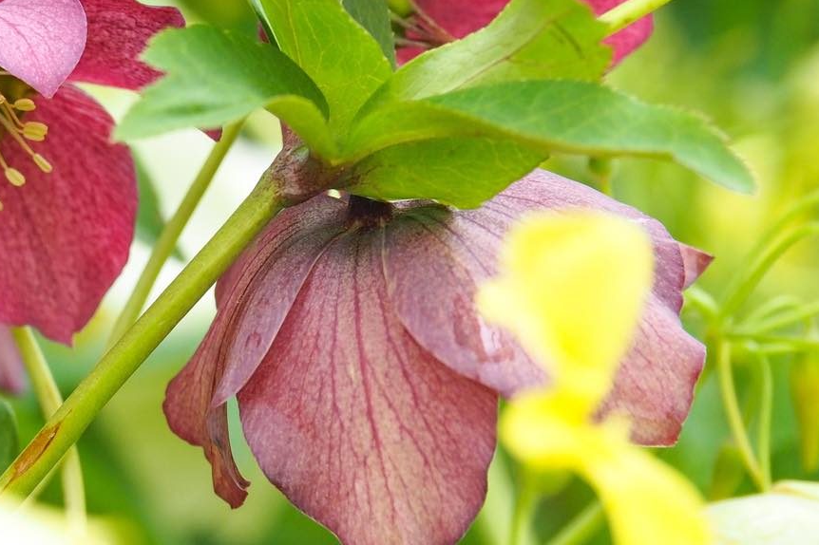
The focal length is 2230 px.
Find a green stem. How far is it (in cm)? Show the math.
Pixel: (142, 337)
Edges: (8, 489), (278, 185)
Span in pixels = √((278 - 8)² + (489 - 185)²) = 407 px
True span ≈ 5.1 cm
Distance = focal length · true span / span in pixels = 2230 · 5.1 / 407 = 27.9 cm
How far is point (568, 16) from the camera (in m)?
0.266
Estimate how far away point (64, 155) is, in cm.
33.6
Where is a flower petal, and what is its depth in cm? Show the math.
Pixel: (368, 412)
Edges: (312, 269), (427, 541)
Span in pixels = √((427 - 312)² + (541 - 269)²) = 295 px
True span ≈ 3.7 cm
Distance = focal length · true span / span in pixels = 2230 · 3.7 / 295 = 28.0 cm
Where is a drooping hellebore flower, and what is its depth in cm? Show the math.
Pixel: (400, 357)
Edges: (164, 407), (678, 302)
Span in pixels = √((678 - 164)² + (407 - 302)²) = 525 px
True span ≈ 6.7 cm
Distance = focal length · true span / span in pixels = 2230 · 6.7 / 525 = 28.5 cm
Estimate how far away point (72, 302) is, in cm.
33.5
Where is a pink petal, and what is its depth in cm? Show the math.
Pixel: (494, 349)
Edges: (388, 234), (700, 372)
Span in pixels = √((700 - 388)² + (372 - 234)²) = 341 px
True span ≈ 4.3 cm
Distance = focal length · true span / span in pixels = 2230 · 4.3 / 341 = 28.1 cm
